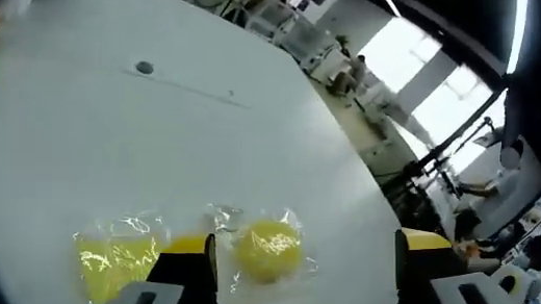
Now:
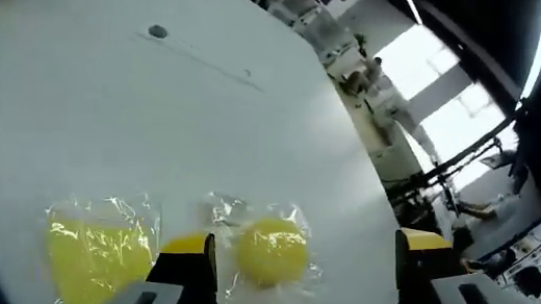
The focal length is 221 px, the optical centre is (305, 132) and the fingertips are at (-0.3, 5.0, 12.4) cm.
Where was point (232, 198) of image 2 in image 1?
[230, 207]
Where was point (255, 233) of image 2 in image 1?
[253, 236]
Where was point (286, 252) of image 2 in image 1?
[282, 251]
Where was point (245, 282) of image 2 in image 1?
[246, 280]
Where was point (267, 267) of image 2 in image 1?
[266, 265]
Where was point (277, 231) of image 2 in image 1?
[272, 232]
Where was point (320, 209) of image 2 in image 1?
[314, 210]
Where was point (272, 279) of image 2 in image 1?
[270, 276]
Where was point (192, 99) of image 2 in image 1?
[184, 125]
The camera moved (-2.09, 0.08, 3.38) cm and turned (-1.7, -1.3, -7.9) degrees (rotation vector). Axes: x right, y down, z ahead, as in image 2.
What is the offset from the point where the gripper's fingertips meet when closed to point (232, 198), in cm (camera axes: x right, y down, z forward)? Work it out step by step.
Same point in image 1: (230, 207)
Lens distortion: small
Corrected for the turn = (230, 207) rotated by (1.7, 1.3, 7.9) degrees = (227, 189)
Shift in y = 189 − 198 = -9 px, too small to triangulate
Depth by eye ≈ 25.2 cm
Right of the camera ≈ -9.0 cm
Down from the camera ≈ 8.1 cm
From the fingertips = (right, down, depth) − fingertips = (-9.0, 8.1, 25.2) − (-0.3, 5.0, 12.4) = (-8.7, 3.1, 12.8) cm
Between the fingers? no
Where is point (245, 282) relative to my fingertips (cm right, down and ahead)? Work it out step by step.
Same point in image 1: (246, 280)
Lens distortion: significant, but it mostly cancels in the depth
Corrected for the turn = (246, 280) rotated by (1.7, 1.3, 7.9) degrees = (234, 261)
Shift in y = 261 − 282 = -21 px
Pixels from centre = 261 − 132 = 129 px
Depth = (focal length × move down − pixels from centre × move ahead) / shift = (221 × 0.08 − 129 × 3.38) / (-21) = (17.68 − 436.02) / (-21) = -418.34 / (-21) = 19.9 cm
Right of the camera ≈ -6.8 cm
Down from the camera ≈ 16.8 cm
From the fingertips = (right, down, depth) − fingertips = (-6.8, 16.8, 19.9) − (-0.3, 5.0, 12.4) = (-6.5, 11.8, 7.5) cm
Between the fingers? no
